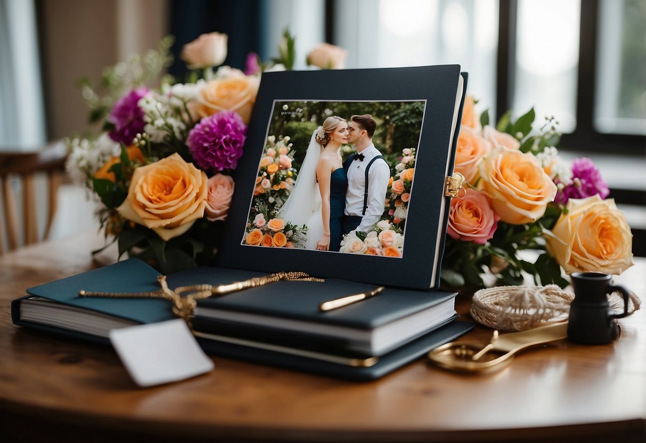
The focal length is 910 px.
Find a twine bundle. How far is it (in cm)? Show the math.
Location: (530, 305)
Endpoints: (471, 309), (640, 301)
Apparent size = √((640 - 471)² + (309 - 301)²) = 169 px
True size ≈ 15.9 cm
Depth = focal length × true size / apparent size = 910 × 15.9 / 169 = 85.6 cm
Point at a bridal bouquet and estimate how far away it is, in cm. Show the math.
Location: (177, 150)
Endpoints: (97, 251), (285, 30)
Apparent size = √((285 - 97)² + (251 - 30)²) = 290 px
True size ≈ 33.3 cm
Depth = focal length × true size / apparent size = 910 × 33.3 / 290 = 104.5 cm
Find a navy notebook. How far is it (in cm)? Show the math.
Location: (141, 310)
Endpoints: (15, 301), (467, 330)
Apparent size = √((467 - 15)² + (330 - 301)²) = 453 px
True size ≈ 40.3 cm
Depth = focal length × true size / apparent size = 910 × 40.3 / 453 = 81.0 cm
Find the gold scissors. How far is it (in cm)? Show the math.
Location: (494, 349)
Endpoints: (434, 363), (566, 330)
Apparent size = √((566 - 434)² + (363 - 330)²) = 136 px
True size ≈ 11.8 cm
Depth = focal length × true size / apparent size = 910 × 11.8 / 136 = 79.0 cm
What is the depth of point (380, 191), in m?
0.89
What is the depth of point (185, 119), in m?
1.09
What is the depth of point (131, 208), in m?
0.98
